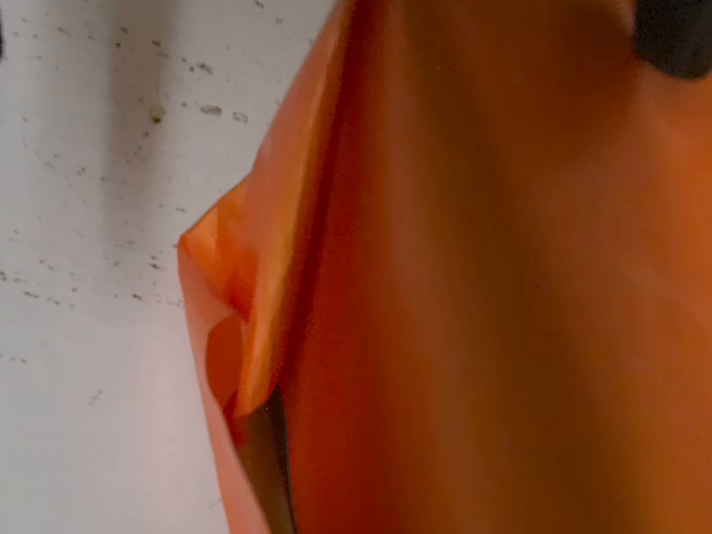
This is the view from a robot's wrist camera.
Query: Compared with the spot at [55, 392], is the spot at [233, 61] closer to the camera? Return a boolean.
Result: false
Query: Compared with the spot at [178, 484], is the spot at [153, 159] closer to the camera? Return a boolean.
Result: false
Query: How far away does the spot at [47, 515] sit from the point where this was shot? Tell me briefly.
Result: The estimated depth of the spot at [47, 515] from the camera is 113 millimetres.
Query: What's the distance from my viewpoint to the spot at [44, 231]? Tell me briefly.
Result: Seen from the camera, the spot at [44, 231] lies at a depth of 131 millimetres.
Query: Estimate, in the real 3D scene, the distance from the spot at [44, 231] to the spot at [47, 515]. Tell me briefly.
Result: The spot at [47, 515] lies at a distance from the spot at [44, 231] of about 55 millimetres.
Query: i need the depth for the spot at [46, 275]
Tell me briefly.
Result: The range from the camera to the spot at [46, 275] is 128 millimetres.
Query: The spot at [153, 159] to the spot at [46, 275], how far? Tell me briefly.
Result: Between the spot at [153, 159] and the spot at [46, 275], the distance is 36 millimetres.
